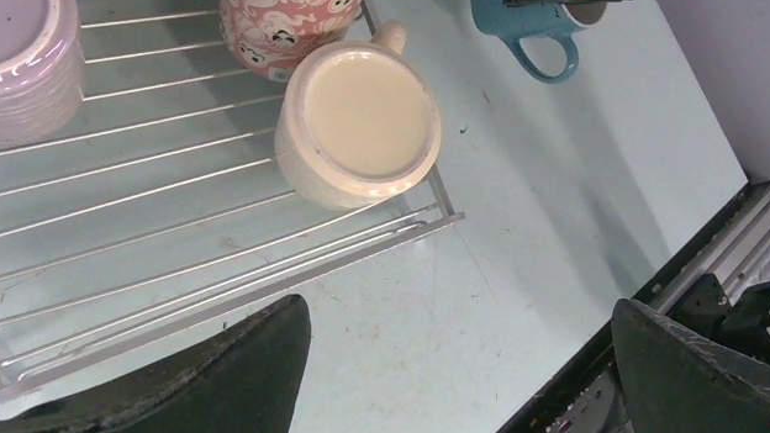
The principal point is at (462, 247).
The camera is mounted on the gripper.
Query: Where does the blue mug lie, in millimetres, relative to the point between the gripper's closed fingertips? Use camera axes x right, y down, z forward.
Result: (69, -201, 277)
